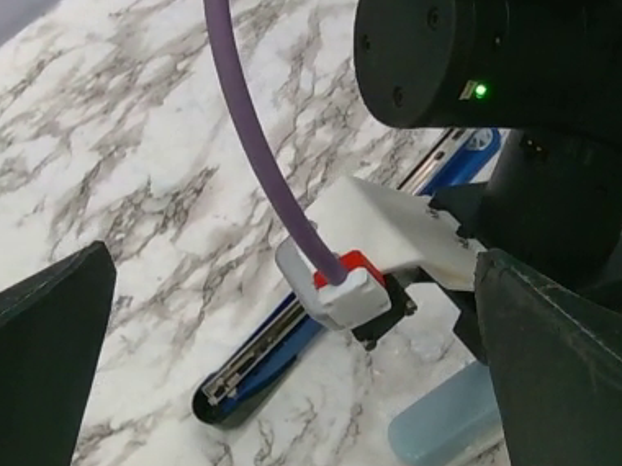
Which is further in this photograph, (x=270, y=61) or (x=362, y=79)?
(x=270, y=61)

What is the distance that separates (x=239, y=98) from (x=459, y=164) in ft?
0.999

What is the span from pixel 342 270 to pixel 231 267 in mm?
253

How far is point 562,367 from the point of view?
0.325 ft

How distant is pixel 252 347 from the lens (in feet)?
1.280

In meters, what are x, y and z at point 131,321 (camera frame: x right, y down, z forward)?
(-0.124, 0.060, 0.449)

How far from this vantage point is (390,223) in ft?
0.748

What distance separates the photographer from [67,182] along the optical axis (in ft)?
1.752

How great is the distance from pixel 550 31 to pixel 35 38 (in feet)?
2.023

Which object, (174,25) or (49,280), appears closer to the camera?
(49,280)

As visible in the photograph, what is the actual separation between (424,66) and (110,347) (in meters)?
0.336

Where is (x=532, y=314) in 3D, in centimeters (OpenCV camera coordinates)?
(3.8, 1.4, 11.2)

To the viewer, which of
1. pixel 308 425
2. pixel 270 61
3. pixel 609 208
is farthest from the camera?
pixel 270 61

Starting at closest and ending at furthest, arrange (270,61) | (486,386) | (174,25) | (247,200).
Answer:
(486,386) → (247,200) → (270,61) → (174,25)

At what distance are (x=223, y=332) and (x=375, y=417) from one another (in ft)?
0.378

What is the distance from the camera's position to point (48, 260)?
1.614 feet

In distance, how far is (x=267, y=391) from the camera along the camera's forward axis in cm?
40.3

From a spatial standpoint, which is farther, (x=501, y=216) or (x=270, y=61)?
(x=270, y=61)

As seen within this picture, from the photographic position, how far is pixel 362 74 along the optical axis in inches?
8.30

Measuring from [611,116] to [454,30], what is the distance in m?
0.079

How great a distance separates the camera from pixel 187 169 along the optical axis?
51.5cm

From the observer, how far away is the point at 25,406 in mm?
108

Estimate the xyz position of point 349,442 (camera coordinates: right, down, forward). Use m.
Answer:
(0.022, 0.120, 0.378)
